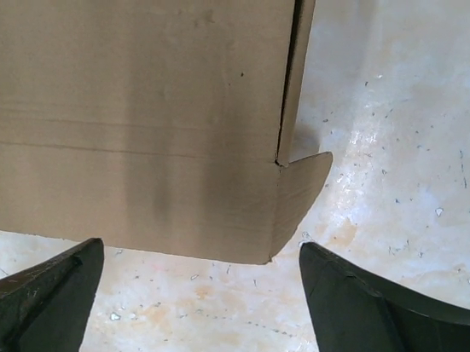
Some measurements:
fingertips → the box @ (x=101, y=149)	6.6 centimetres
